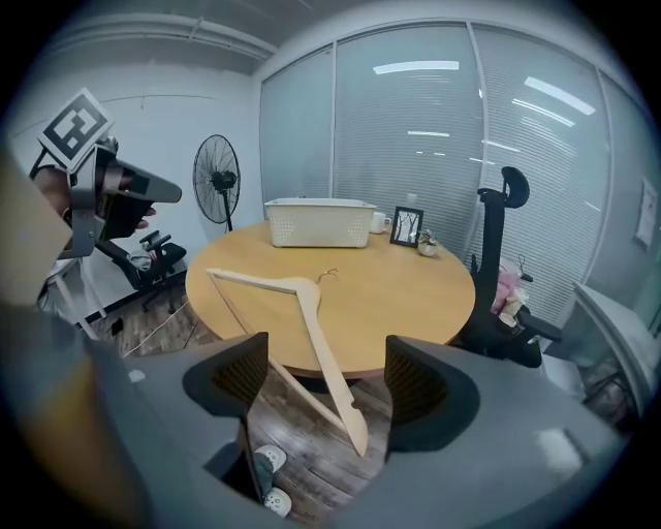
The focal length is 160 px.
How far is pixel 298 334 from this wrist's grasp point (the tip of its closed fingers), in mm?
121

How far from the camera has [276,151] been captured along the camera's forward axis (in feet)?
4.736

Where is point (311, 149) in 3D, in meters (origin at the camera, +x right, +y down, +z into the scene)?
(-0.148, -0.973, 1.207)

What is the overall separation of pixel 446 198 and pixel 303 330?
3.546ft

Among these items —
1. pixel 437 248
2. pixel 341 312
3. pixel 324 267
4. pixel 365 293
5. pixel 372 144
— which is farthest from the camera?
pixel 372 144

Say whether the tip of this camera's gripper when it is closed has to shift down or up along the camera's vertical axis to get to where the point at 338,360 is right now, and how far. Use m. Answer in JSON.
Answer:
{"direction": "down", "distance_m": 0.072}

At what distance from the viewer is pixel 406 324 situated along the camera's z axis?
227mm

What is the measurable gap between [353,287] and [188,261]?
2.018 m

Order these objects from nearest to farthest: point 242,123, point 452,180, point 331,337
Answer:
point 331,337 < point 452,180 < point 242,123

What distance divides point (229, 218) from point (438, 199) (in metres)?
1.684

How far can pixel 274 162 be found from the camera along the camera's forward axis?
1520mm

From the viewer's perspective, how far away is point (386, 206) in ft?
3.432

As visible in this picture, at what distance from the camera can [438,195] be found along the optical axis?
825mm

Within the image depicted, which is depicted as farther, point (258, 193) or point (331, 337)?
point (258, 193)

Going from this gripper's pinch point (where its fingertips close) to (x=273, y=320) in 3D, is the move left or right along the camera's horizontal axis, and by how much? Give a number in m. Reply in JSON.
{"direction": "left", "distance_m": 0.079}

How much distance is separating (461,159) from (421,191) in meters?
0.319

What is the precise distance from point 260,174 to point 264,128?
0.553 metres

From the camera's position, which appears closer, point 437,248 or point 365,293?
point 365,293

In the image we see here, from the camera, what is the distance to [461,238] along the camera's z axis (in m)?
0.824

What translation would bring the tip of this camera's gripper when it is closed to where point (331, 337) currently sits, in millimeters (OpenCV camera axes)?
(11, 56, 100)

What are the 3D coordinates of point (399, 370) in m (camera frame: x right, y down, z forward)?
(0.037, 0.057, 0.067)

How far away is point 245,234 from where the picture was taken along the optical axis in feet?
2.077

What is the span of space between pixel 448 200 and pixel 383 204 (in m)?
0.435

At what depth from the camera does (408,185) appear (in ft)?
2.986

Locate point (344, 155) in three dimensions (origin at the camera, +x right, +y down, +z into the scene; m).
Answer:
(0.125, -0.807, 1.077)

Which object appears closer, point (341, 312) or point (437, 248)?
point (341, 312)

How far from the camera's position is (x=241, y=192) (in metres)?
1.703
